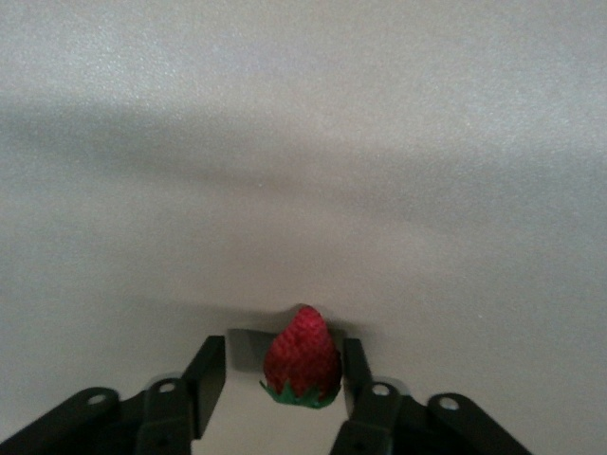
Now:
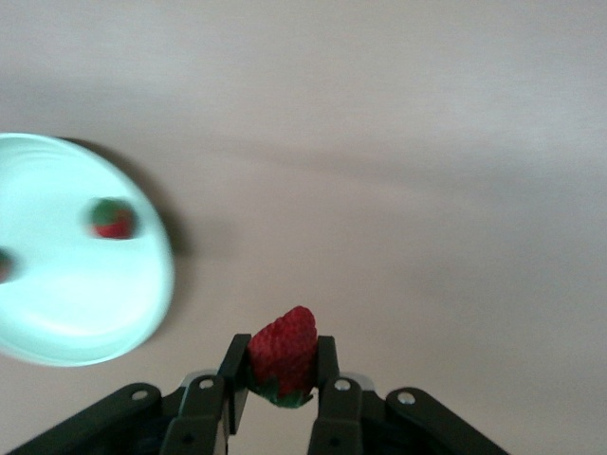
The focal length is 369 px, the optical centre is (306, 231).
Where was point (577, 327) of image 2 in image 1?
out of view
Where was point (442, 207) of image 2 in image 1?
[311, 116]
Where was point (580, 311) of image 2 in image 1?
out of view
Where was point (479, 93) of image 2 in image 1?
out of view
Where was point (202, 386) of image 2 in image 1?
on the gripper
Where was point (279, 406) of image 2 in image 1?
moved
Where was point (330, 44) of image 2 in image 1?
out of view
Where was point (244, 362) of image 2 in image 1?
on the gripper
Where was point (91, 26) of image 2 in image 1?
out of view
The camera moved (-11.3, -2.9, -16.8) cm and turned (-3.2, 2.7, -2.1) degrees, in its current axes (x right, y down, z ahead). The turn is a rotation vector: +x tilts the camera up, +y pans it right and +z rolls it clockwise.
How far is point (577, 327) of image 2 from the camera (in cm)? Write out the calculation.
In image 1: out of view, so can't triangulate
Estimated depth ≈ 33.2 cm
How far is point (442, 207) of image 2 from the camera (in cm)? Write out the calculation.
In image 1: (311, 116)
Lens distortion: small
Without the rotation = (311, 116) rotated by (3.2, -2.7, 2.1) degrees = (298, 93)
Shift in x = 298 - 442 = -144 px
Pixels from centre = 298 - 306 = -8 px
Depth = (focal length * move right - pixels from centre * move ahead) / shift = (369 * (-11.3) - (-8) * (-16.8)) / (-144) = (-4169.7 - 134.4) / (-144) = -4304.1 / (-144) = 29.9 cm
